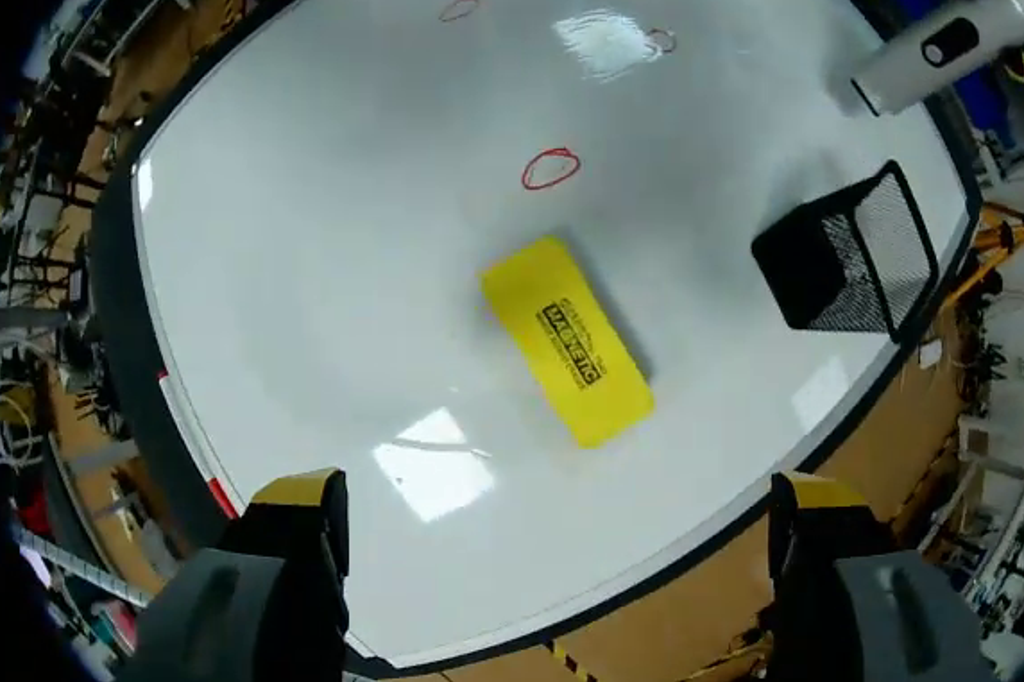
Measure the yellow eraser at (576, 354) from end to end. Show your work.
True span ≈ 10.6 cm
Edge pixels: (515, 254), (621, 428)
Apparent span = √((621 - 515)² + (428 - 254)²) = 204 px
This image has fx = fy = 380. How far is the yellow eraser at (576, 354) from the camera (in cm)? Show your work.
Depth = focal length × true span / apparent span = 380 × 10.6 / 204 = 19.7 cm
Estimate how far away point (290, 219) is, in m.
0.205
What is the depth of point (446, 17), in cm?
21.4
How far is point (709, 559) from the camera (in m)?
0.232
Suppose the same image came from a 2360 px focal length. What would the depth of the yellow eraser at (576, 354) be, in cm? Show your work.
Depth = focal length × true span / apparent span = 2360 × 10.6 / 204 = 122.6 cm
